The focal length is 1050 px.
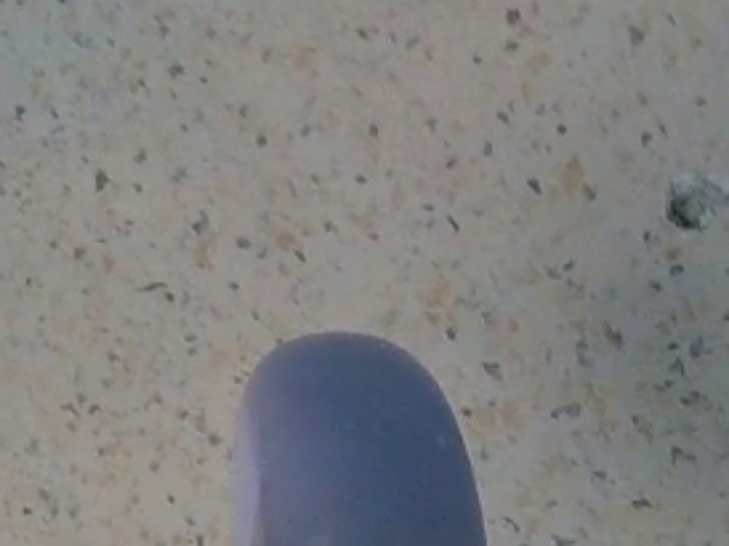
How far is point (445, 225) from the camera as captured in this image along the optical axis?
16.9 centimetres

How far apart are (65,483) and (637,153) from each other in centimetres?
13.7

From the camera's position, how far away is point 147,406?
205 mm

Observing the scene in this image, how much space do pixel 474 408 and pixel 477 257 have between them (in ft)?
0.080

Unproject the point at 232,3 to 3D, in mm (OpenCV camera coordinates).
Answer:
(-24, -49, 189)

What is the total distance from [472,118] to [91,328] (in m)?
0.094

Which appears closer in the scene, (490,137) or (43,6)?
(490,137)

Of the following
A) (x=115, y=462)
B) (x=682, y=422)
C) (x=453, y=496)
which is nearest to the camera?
(x=453, y=496)

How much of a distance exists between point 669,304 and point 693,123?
0.026m

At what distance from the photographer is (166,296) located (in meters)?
0.201

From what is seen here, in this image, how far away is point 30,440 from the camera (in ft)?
0.734

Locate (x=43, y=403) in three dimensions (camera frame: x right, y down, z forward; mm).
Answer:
(-68, 28, 221)

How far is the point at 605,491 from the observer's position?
0.158 metres

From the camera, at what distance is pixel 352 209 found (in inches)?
7.00

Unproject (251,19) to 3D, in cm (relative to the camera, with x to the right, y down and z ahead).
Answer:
(-2.0, -4.5, 18.7)

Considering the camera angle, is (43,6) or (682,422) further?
(43,6)

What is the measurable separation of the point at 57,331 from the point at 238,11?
0.078 metres

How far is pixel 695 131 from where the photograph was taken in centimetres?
14.7

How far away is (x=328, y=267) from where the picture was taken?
0.181 m

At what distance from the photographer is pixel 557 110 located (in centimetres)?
15.8

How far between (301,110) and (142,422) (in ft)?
0.232

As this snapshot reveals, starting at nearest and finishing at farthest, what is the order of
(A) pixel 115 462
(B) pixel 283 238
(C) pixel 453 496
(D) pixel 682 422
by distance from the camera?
1. (C) pixel 453 496
2. (D) pixel 682 422
3. (B) pixel 283 238
4. (A) pixel 115 462

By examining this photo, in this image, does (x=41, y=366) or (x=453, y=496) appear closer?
(x=453, y=496)
